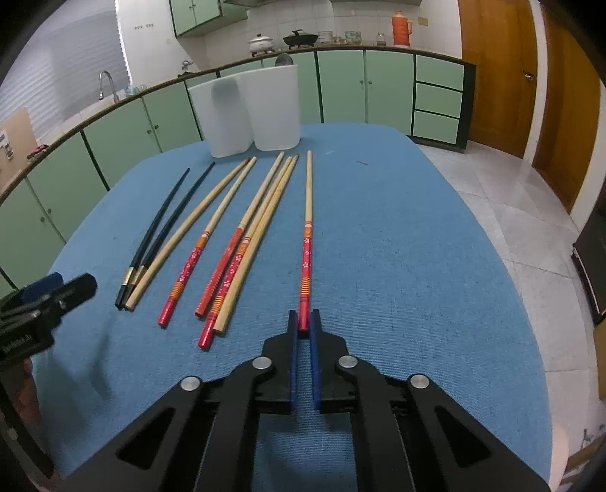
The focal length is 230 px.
So how far away from us is the others seen at column 212, row 227 in this picture?
Roughly 193 mm from the viewpoint.
So how far away from us is the table seen at column 417, row 265 in this picture?
Roughly 144 mm from the viewpoint.
So how far away from us is pixel column 458, row 300 in this picture?
Roughly 121 mm from the viewpoint.
So how far away from us is the tablecloth seen at column 379, row 246 in this picture?
Roughly 160 mm from the viewpoint.
So how far away from us is pixel column 124, row 145 in this picture?
Roughly 1019 mm from the viewpoint.
So how far away from us is pixel column 298, row 200 in this picture?
Roughly 209 mm from the viewpoint.
What is the true 3D distance from the tablecloth seen at column 379, row 246 to the others seen at column 212, row 227?
It comes to 139 mm.
Is the distance from the camera to pixel column 438, row 190 smaller than the distance from the camera to pixel column 313, row 430?
no
